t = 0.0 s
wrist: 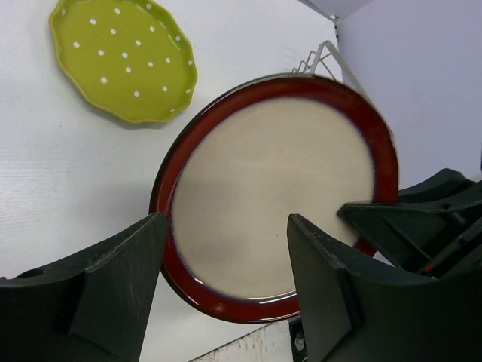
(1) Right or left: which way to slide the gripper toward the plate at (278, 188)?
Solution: right
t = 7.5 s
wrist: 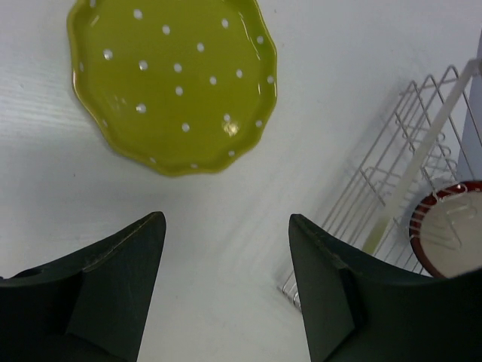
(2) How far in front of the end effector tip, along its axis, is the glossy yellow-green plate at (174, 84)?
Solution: 0.162 m
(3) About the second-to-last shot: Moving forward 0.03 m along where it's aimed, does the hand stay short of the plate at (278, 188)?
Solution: yes
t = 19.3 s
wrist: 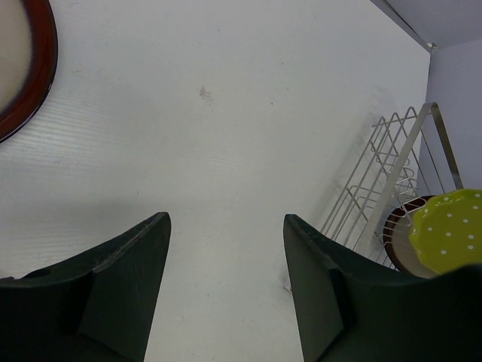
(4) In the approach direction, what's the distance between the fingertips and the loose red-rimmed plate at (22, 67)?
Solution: 0.136 m
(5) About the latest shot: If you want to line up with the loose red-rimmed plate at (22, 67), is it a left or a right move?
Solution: left
